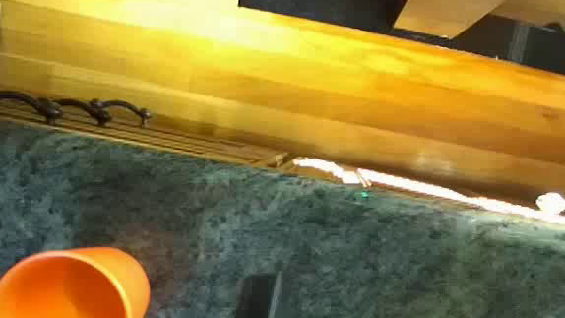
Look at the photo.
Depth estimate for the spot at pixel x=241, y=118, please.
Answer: roughly 1.414 m
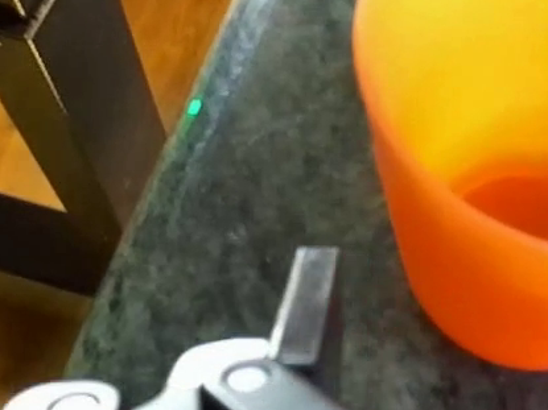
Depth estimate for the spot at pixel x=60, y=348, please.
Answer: roughly 1.202 m
